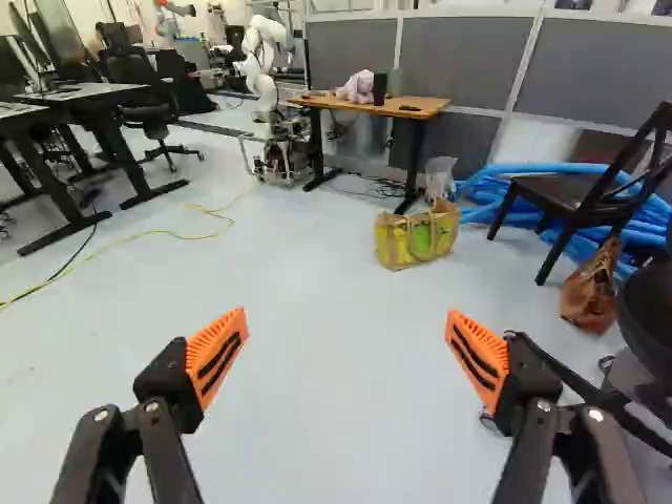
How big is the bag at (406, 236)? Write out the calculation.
Real span ~ 49.3 cm
Endpoints: (375, 244), (458, 225)
Span in pixels = sqrt((458 - 375)**2 + (244 - 225)**2) = 85 px
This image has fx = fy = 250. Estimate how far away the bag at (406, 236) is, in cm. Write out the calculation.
Distance from the camera = focal length * real span / span in pixels = 250 * 49.3 / 85 = 145.0 cm
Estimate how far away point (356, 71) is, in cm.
200.6
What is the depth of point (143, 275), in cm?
146.2
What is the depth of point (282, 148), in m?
2.060
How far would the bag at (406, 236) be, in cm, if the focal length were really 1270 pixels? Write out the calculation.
Distance from the camera = focal length * real span / span in pixels = 1270 * 49.3 / 85 = 736.6 cm
